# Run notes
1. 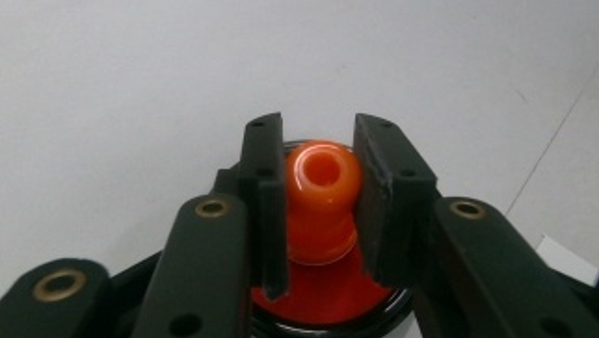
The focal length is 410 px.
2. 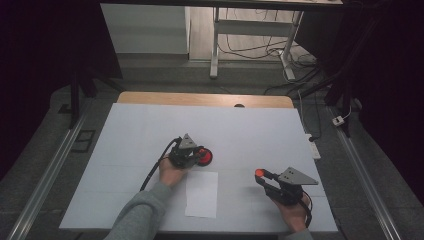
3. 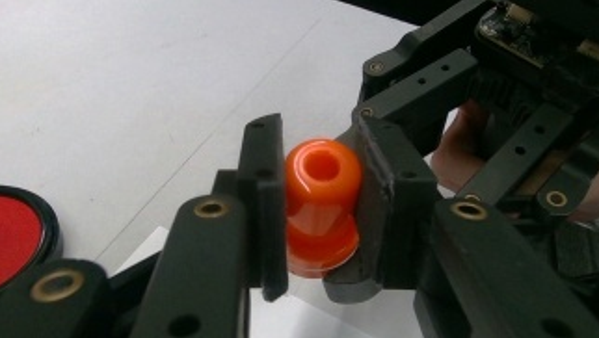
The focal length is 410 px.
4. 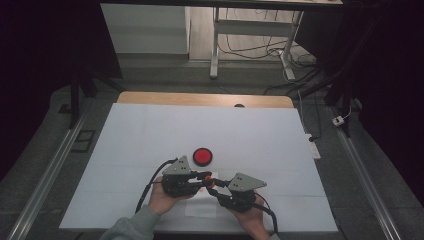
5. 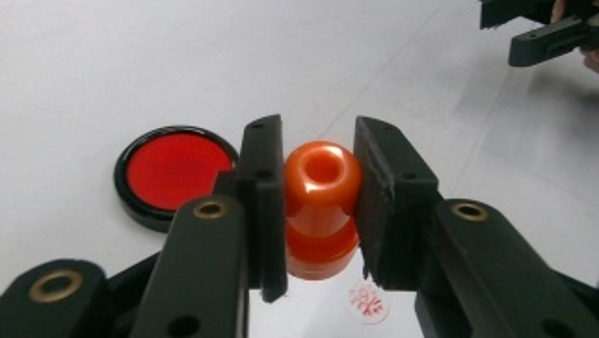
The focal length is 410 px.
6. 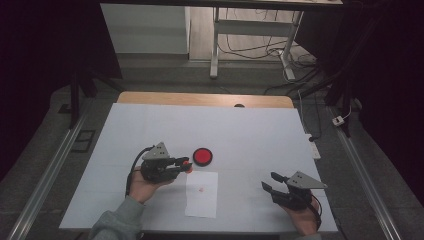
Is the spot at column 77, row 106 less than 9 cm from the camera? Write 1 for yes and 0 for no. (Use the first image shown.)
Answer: 0
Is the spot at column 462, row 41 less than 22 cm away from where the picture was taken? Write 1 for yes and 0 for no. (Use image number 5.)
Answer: 0
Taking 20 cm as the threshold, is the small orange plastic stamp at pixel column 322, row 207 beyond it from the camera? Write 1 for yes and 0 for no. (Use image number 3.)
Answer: 0
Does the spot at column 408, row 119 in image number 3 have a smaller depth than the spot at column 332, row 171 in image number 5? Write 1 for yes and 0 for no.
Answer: 0
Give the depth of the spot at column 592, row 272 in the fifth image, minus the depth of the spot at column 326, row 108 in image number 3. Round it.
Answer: -7 cm
